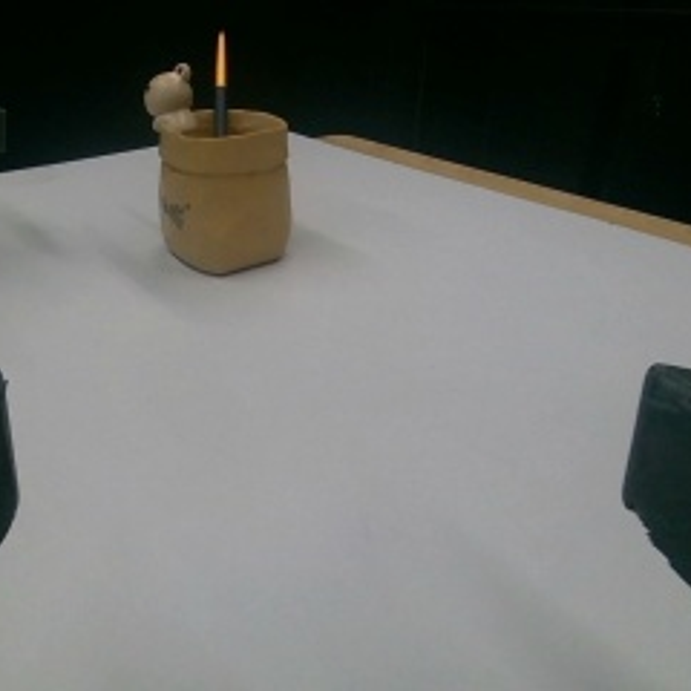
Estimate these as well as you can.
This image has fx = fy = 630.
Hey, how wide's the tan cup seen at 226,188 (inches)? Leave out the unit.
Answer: 2.9
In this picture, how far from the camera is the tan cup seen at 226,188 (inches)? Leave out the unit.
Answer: 13.1
